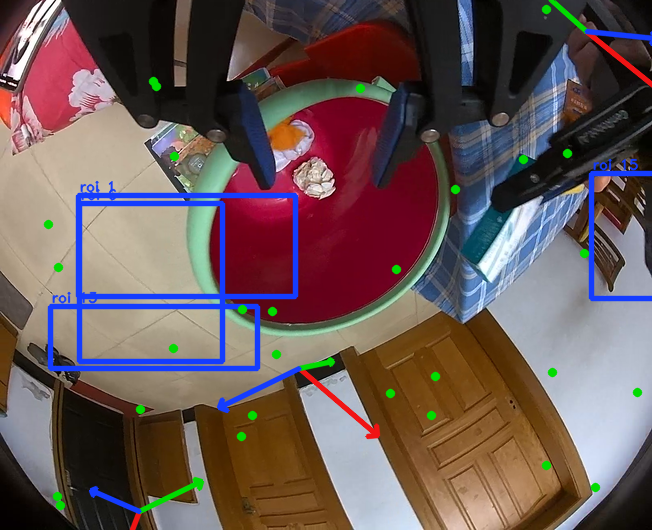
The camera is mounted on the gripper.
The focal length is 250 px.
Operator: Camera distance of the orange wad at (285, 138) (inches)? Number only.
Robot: 12.2
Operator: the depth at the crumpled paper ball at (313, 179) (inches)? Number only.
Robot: 15.1
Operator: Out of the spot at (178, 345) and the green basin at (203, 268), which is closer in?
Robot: green basin at (203, 268)
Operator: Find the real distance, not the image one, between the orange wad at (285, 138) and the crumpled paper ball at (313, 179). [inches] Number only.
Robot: 3.6
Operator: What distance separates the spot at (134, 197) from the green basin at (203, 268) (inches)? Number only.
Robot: 25.9
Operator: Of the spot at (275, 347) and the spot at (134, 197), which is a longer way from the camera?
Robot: spot at (275, 347)
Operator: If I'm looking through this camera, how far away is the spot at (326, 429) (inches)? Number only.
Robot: 47.7
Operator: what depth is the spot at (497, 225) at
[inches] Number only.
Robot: 5.2
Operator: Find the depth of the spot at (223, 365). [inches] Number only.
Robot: 48.9
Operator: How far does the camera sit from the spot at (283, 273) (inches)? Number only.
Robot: 12.0
